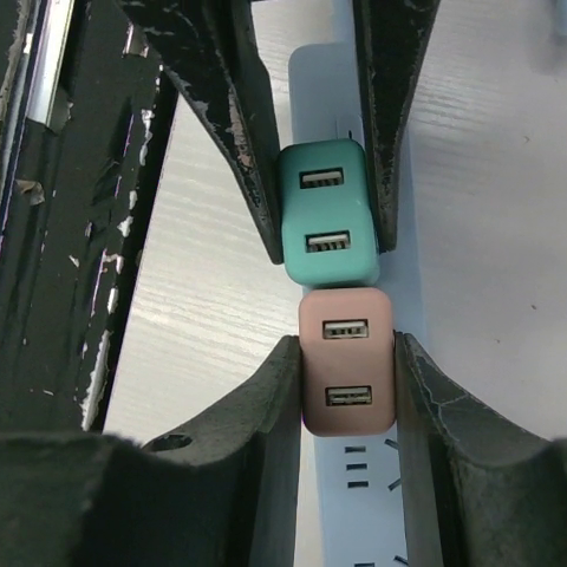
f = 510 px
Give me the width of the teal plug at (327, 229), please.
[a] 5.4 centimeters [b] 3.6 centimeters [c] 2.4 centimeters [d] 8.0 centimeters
c
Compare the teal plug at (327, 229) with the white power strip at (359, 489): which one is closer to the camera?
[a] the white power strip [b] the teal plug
b
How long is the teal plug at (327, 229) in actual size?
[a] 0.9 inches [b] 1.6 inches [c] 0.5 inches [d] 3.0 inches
b
